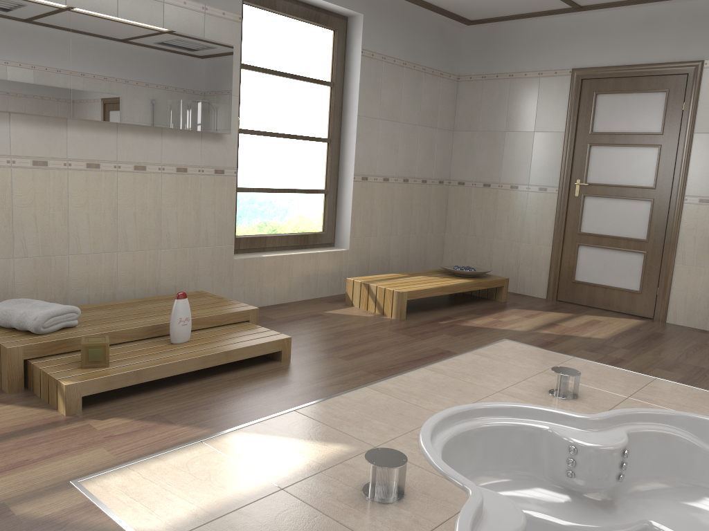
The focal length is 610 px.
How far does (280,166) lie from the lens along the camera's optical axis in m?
5.00

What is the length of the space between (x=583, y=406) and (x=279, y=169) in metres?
2.99

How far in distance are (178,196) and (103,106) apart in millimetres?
771

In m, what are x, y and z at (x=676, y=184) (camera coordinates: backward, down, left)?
(-5.03, -0.66, -2.64)

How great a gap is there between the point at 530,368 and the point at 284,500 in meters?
2.07

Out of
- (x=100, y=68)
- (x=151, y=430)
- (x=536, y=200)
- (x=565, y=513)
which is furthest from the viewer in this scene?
(x=536, y=200)

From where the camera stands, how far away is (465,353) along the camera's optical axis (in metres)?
3.90

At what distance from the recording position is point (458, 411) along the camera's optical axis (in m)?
2.90

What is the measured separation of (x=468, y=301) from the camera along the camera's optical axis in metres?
5.56

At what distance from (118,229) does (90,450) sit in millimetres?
1862

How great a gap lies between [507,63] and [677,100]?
1.62 m

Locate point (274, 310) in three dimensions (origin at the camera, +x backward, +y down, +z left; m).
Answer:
(-4.72, 0.35, 0.62)

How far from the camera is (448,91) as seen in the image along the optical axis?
6254 mm

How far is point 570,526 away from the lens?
275cm

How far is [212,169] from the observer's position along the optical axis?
4.31 metres

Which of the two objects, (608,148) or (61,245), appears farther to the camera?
(608,148)

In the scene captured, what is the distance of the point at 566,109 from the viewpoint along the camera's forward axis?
562cm

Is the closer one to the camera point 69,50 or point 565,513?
point 565,513

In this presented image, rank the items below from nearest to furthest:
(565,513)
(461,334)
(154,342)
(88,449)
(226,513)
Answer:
(226,513) → (88,449) → (565,513) → (154,342) → (461,334)

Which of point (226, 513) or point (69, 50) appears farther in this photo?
point (69, 50)

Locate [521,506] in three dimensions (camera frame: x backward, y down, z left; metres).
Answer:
(-2.87, 1.13, -0.78)

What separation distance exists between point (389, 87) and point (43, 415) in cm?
407

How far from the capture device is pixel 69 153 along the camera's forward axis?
141 inches
